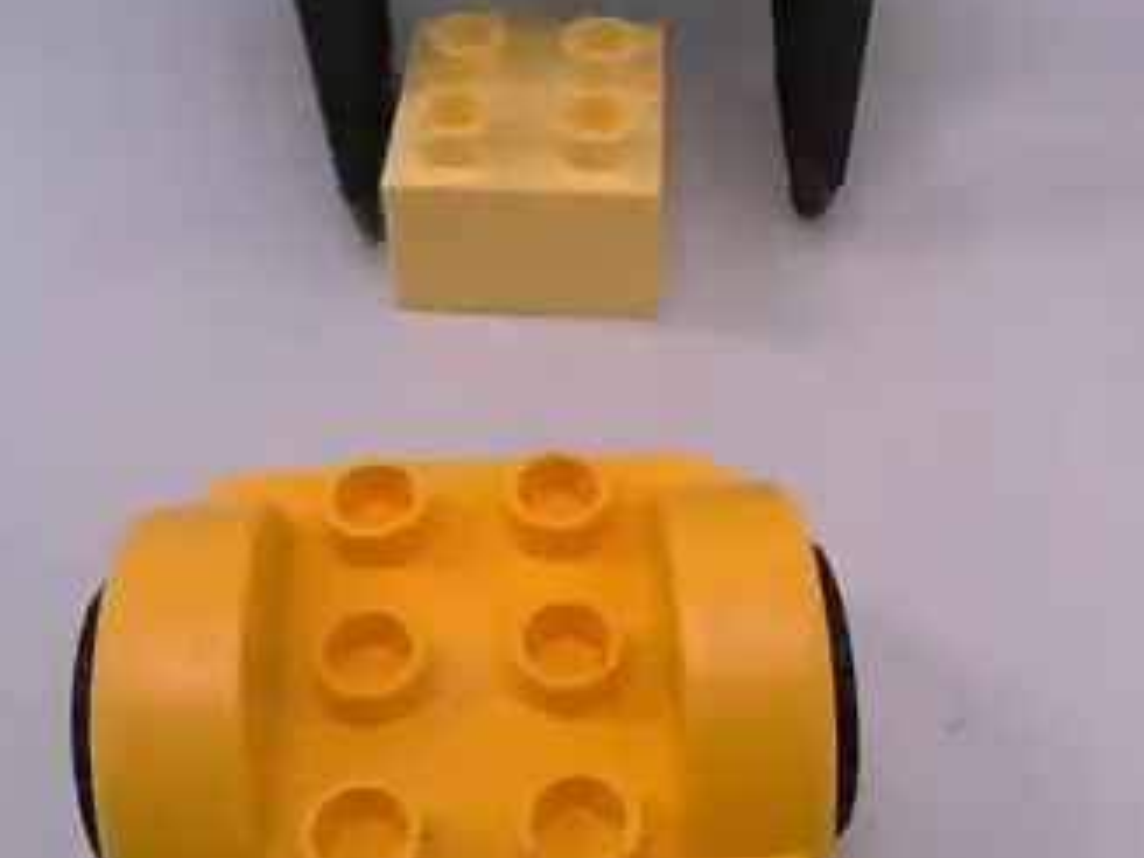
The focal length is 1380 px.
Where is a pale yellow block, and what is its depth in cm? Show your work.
Position in the image: (526, 239)
Edges: (391, 157), (663, 169)
Size in pixels = √((663 - 391)² + (169 - 157)²) = 272 px
Physical size ≈ 3.2 cm
Depth = focal length × physical size / size in pixels = 1380 × 3.2 / 272 = 16.2 cm
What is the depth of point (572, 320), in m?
0.171
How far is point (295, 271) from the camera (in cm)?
17.6
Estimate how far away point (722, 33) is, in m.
0.211
